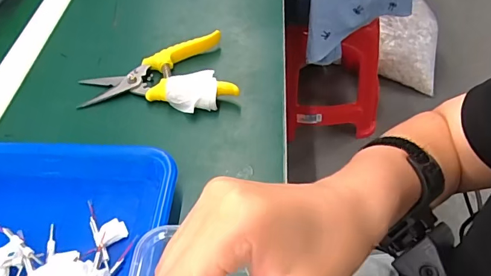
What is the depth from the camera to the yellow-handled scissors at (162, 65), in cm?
43.3
